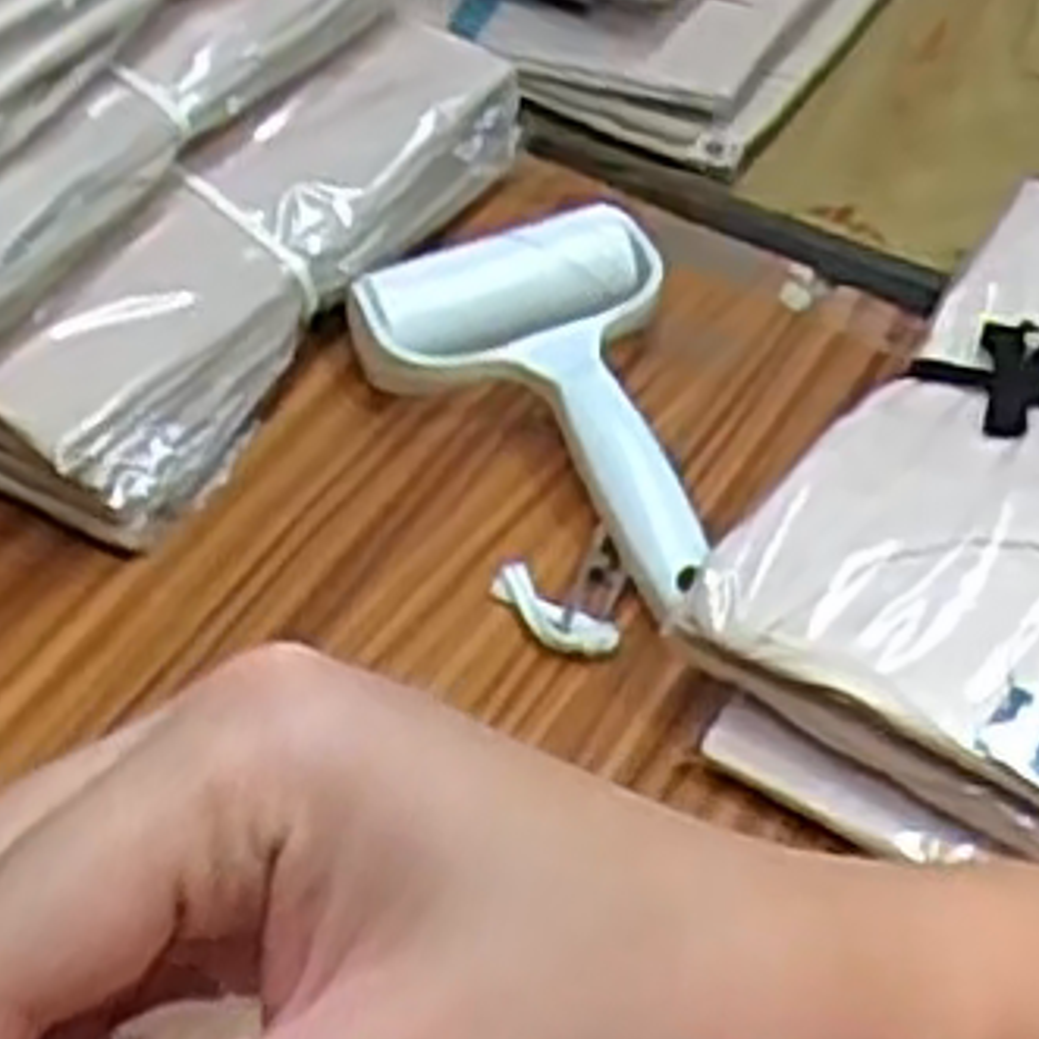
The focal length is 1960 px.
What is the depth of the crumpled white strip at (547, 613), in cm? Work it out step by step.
Endpoints: (493, 577), (613, 654)
Real span: about 4.8 cm
Apparent span = sqrt((613 - 493)^2 + (654 - 577)^2) = 143 px
Distance = focal length * real span / apparent span = 1960 * 4.8 / 143 = 65.8 cm
